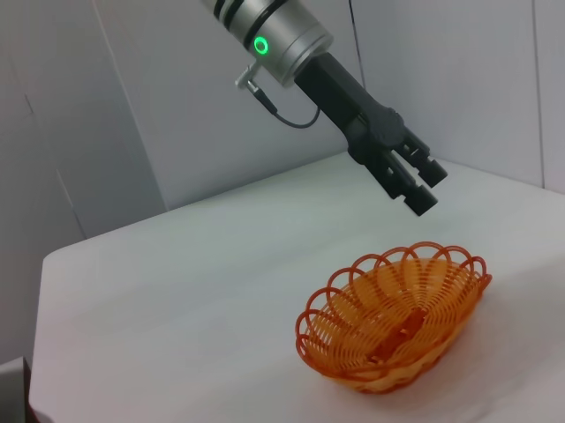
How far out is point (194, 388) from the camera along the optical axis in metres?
0.450

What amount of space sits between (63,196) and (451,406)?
99.4cm

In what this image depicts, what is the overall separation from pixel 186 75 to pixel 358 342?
0.593 metres

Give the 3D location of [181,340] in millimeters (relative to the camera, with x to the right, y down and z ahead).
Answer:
(-104, 125, 523)

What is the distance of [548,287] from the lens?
1.522 feet

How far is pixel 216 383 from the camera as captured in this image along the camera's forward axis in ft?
1.471

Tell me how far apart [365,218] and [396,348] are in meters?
0.287

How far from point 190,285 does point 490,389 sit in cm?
36.4

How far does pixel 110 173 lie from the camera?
1165mm

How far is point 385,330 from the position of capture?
1.435 feet

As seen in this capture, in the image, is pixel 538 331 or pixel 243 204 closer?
pixel 538 331

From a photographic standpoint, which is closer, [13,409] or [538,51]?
[538,51]

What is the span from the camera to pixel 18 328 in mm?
1199

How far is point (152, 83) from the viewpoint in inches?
33.84

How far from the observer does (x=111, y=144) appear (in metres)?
1.147

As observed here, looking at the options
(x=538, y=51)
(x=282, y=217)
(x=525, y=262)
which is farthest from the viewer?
(x=282, y=217)

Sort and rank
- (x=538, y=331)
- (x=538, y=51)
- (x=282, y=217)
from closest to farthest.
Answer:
(x=538, y=331)
(x=538, y=51)
(x=282, y=217)

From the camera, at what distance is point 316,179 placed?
2.898ft

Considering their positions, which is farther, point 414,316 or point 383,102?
point 383,102

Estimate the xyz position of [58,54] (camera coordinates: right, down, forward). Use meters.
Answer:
(-0.452, -0.313, 1.063)

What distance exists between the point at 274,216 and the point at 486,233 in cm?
30.6

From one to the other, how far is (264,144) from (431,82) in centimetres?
30.7

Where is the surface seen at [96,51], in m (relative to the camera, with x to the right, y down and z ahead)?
(-0.385, -0.324, 1.083)
